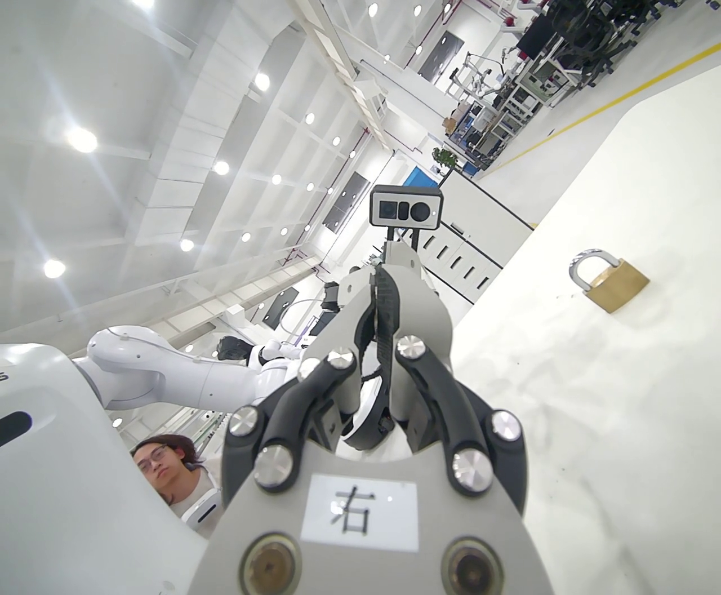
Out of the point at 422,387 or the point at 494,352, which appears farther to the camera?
the point at 494,352

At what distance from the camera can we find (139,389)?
446 mm

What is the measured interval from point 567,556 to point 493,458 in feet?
0.63

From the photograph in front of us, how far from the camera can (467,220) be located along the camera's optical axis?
211.5 centimetres

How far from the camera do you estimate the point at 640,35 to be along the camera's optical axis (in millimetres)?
2696

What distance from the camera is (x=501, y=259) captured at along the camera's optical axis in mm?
2108

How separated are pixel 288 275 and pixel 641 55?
6.45 metres

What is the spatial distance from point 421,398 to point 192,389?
53.1 centimetres

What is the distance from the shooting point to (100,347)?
1.375 ft

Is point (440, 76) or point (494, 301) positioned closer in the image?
point (494, 301)

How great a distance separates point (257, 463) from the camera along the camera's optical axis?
57mm

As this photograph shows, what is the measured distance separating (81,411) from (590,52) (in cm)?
511.6

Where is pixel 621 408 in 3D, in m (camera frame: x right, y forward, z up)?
(0.186, 0.185, -0.091)

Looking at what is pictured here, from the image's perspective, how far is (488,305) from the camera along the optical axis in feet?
1.63

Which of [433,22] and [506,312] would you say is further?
[433,22]

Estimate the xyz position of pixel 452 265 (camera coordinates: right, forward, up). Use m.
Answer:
(0.717, 2.190, 0.151)

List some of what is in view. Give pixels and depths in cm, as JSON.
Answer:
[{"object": "padlock", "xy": [614, 282], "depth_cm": 23.5}]

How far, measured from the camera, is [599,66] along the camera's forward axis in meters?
3.08
